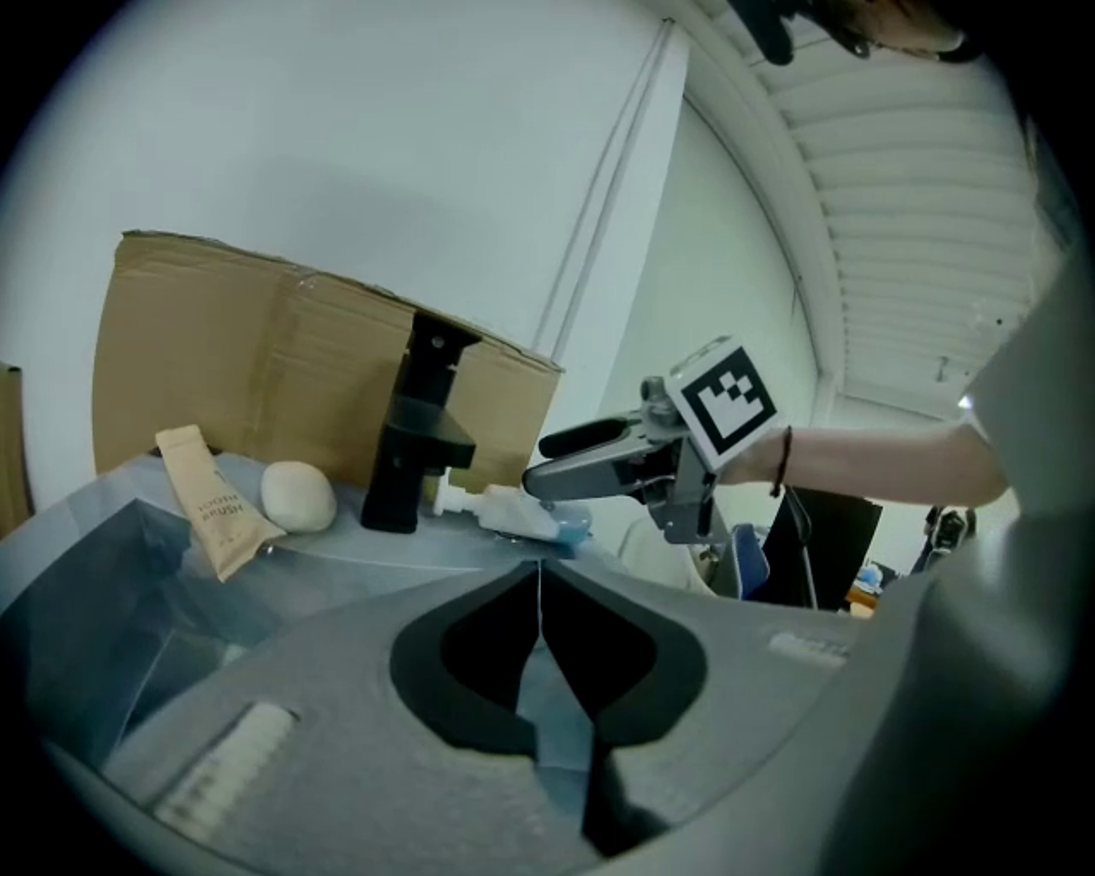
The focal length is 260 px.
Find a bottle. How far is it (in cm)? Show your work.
Location: (503, 509)
Opposite edges: (507, 532), (518, 489)
Size in the image = sqrt((518 - 507)^2 + (532 - 489)^2) = 44 px
Physical size: about 4.5 cm
Depth = focal length * physical size / size in the image = 260 * 4.5 / 44 = 26.6 cm
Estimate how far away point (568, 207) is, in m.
0.310
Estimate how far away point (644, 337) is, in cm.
68.3
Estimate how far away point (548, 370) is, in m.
0.312
